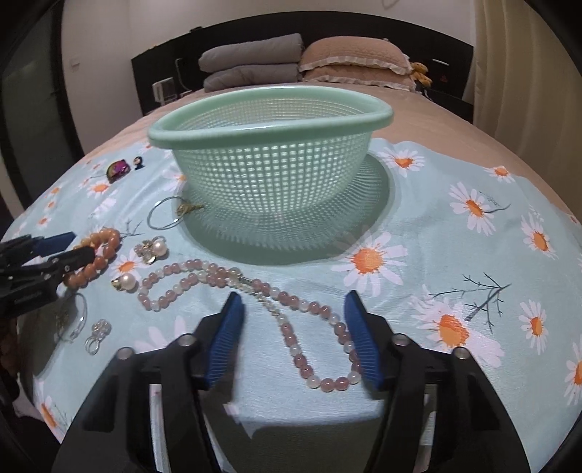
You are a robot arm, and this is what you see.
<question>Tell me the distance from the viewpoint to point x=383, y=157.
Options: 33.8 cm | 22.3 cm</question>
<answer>22.3 cm</answer>
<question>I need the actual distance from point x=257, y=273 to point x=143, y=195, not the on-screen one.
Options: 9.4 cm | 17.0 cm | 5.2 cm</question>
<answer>17.0 cm</answer>
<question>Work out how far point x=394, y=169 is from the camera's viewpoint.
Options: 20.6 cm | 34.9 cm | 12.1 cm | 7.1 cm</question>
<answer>20.6 cm</answer>
